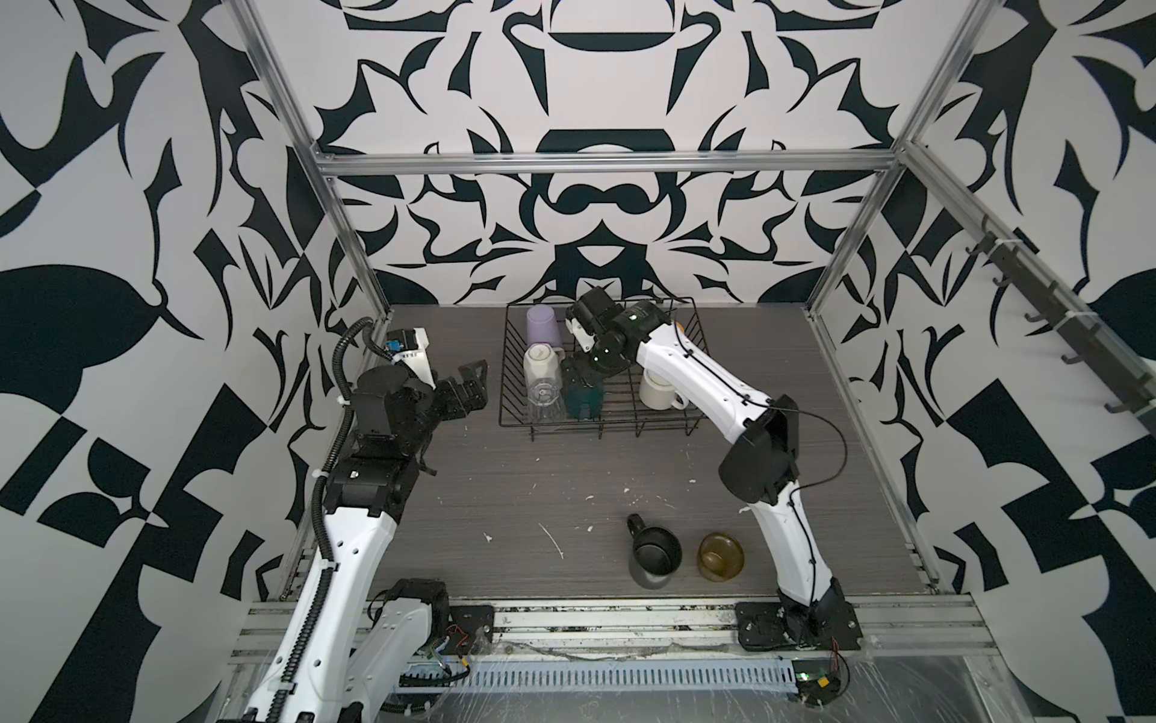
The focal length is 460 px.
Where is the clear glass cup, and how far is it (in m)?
(545, 406), 0.922 m
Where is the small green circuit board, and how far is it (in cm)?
(817, 683), 71.4 cm
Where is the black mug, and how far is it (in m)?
(657, 550), 0.831 m
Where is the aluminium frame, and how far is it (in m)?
(902, 163), 0.919 m
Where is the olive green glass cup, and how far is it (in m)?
(721, 557), 0.820 m
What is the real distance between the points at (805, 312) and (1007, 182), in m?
0.564
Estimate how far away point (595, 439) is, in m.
0.977
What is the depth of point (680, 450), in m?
0.972
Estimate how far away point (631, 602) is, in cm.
78.9
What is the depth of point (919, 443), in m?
0.896
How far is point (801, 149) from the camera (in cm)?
95.5
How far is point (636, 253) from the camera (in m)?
1.160
